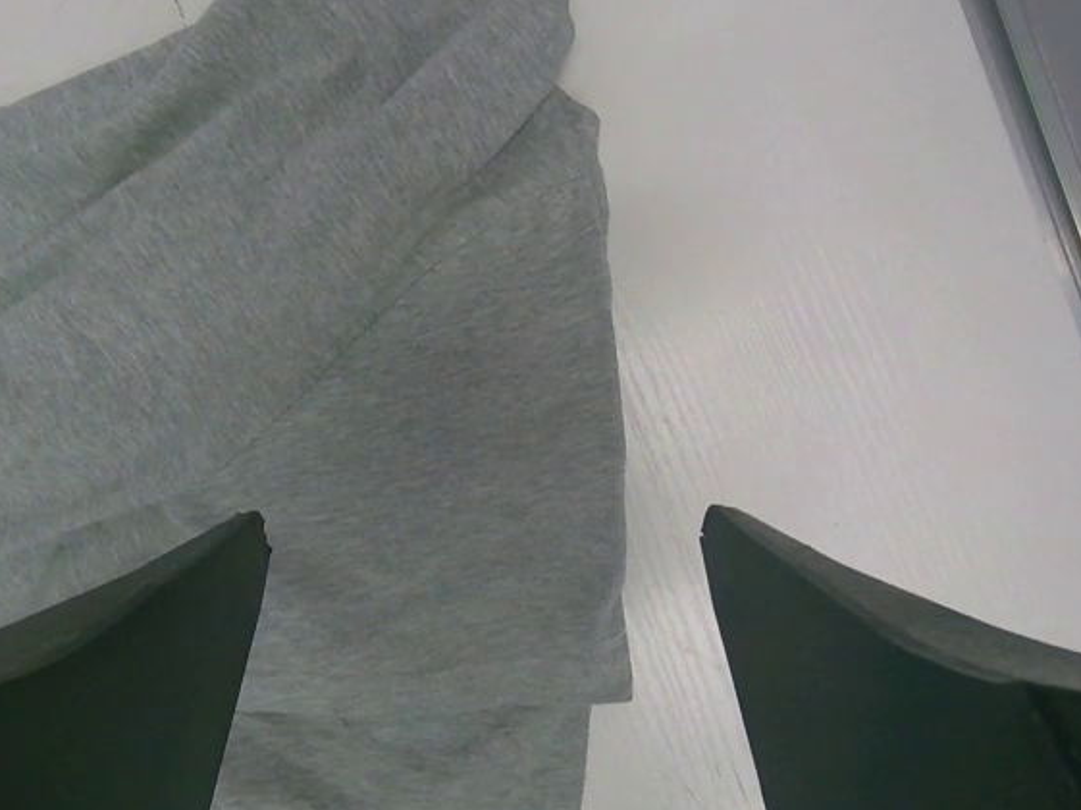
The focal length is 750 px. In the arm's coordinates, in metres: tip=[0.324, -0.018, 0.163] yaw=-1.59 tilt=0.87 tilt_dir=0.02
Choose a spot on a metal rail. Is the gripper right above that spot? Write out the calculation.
Metal rail: at (1058, 124)
Going straight down, the gripper lands at: (504, 479)
Offset right in the image ≈ 0.224 m
Offset up in the image ≈ 0.142 m
Image right, in the arm's axes = (cos(yaw), sin(yaw)) = (cos(-1.59), sin(-1.59)) = (-0.019, -1.000)
Image up, in the arm's axes = (-sin(yaw), cos(yaw)) = (1.000, -0.019)
Move = offset right × image right + offset up × image up = 0.224 × (-0.019, -1.000) + 0.142 × (1.000, -0.019) = (0.138, -0.227) m
Target = tip + move = (0.324, -0.018) + (0.138, -0.227) = (0.462, -0.245) m
Distance to move = √(0.138² + (-0.227)²) = 0.266 m
Lined up (within 0.02 m)? 0.266 ≥ 0.02, so no
